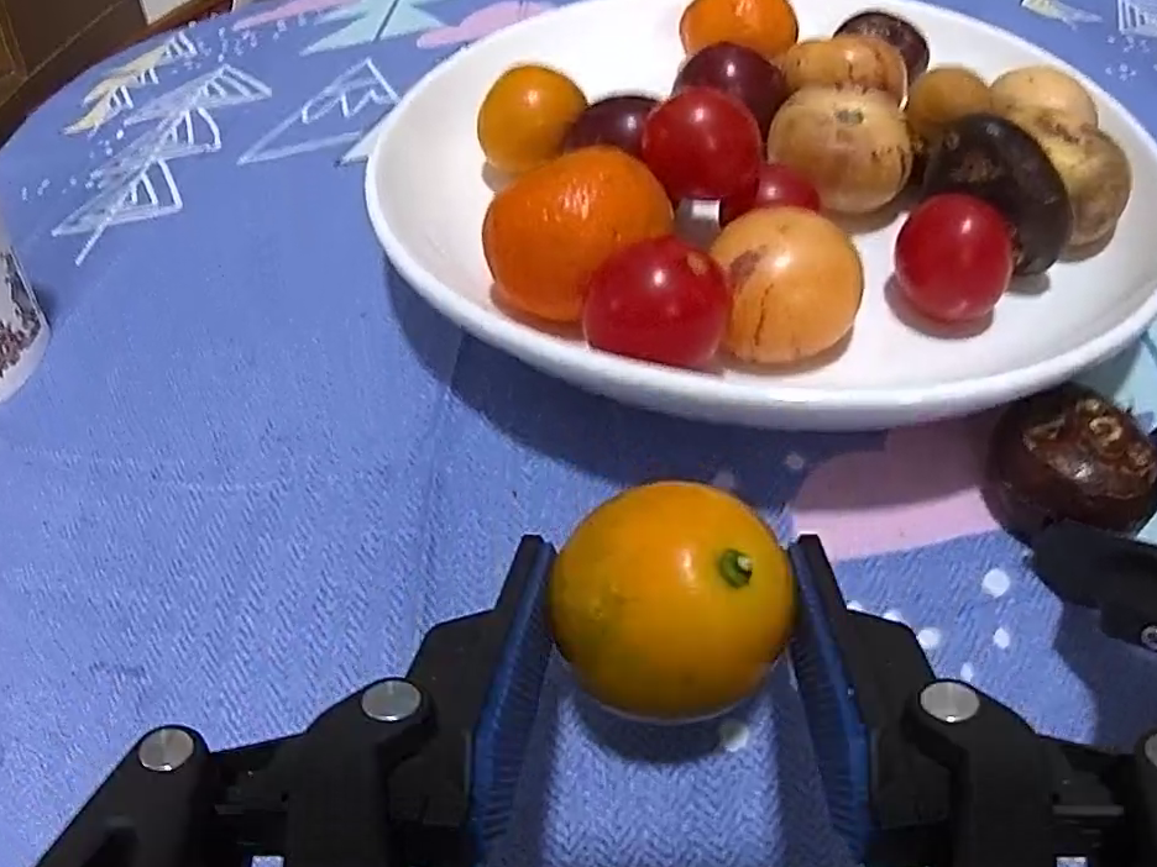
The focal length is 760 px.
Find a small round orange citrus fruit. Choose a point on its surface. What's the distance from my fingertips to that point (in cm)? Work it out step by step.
Where the fingertips would meet: pixel (666, 570), depth ≈ 13.1 cm
Small round orange citrus fruit: pixel (670, 599), depth ≈ 9.7 cm
Forward = object depth − fingertip depth = 9.7 − 13.1 = -3.4 cm
Right of the fingertips ≈ 0.1 cm
Down from the fingertips ≈ -0.5 cm
Straight-line distance = √(forward² + right² + down²) = √((-3.4)² + 0.1² + (-0.5)²) = 3.4 cm
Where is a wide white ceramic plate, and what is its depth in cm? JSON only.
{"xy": [1113, 325], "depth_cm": 15.1}
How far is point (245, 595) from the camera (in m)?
0.149
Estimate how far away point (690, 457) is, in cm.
17.5
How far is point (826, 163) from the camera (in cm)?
20.5
